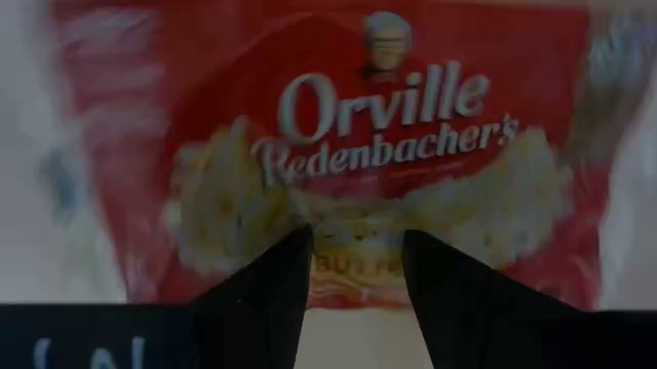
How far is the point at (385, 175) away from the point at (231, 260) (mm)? Just about 54 mm.
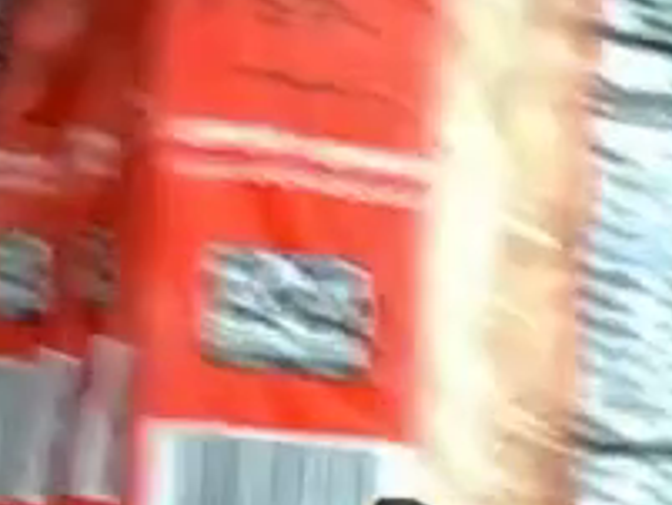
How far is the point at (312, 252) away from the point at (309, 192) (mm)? Just about 10 mm.
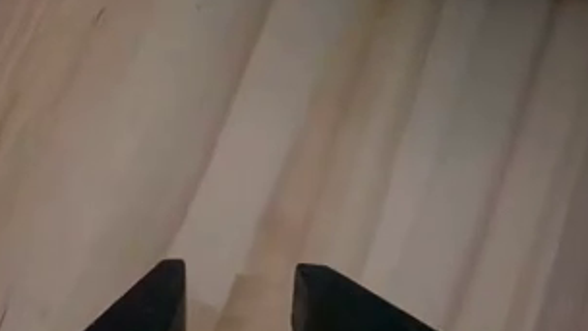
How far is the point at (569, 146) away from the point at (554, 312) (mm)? Just about 56 mm.
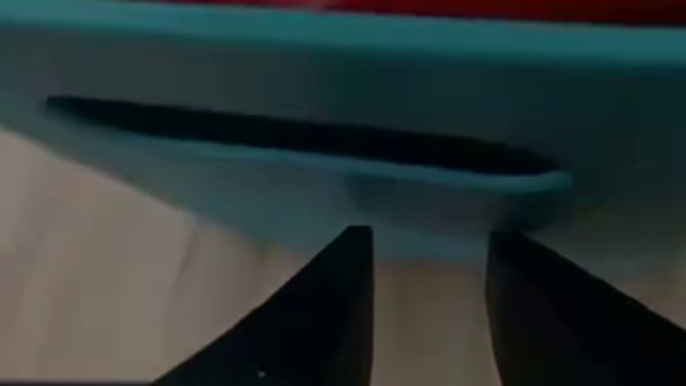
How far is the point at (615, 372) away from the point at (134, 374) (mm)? Just about 132 mm.
